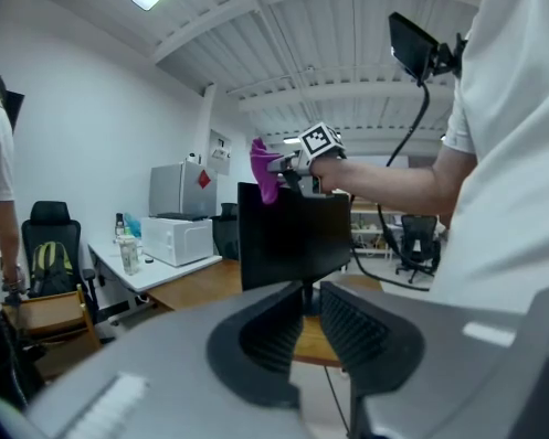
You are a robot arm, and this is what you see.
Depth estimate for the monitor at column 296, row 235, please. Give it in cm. 52
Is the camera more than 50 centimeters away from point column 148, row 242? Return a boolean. True
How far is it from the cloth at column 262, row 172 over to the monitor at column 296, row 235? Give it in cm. 22
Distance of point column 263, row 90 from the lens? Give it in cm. 210
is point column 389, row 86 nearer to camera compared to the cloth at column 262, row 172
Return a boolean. False
